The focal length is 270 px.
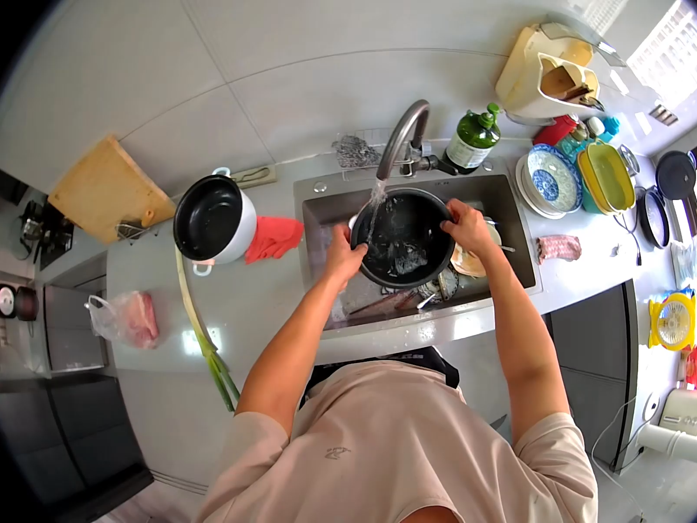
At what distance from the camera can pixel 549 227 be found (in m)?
0.69

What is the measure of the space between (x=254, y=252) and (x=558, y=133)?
101.4cm

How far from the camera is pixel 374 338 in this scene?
663 mm

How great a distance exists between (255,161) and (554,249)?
922mm

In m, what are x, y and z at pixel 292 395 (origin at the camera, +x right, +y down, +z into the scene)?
(-0.087, 0.198, 0.359)

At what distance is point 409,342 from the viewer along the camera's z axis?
2.165 feet

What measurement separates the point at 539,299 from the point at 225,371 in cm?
92.9

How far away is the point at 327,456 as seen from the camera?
0.25 meters

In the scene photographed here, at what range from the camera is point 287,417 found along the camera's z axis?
1.087 ft

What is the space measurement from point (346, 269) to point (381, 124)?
0.38 meters

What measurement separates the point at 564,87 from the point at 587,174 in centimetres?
45.6

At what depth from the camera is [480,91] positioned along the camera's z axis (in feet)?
1.69

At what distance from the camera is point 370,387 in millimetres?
418

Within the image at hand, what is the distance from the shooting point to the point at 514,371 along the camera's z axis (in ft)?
1.10

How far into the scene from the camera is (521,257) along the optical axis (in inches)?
27.23

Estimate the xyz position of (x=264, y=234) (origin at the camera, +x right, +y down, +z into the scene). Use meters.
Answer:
(-0.228, -0.074, 0.698)

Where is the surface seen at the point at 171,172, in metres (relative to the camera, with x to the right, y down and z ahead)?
(-0.603, -0.294, 0.719)
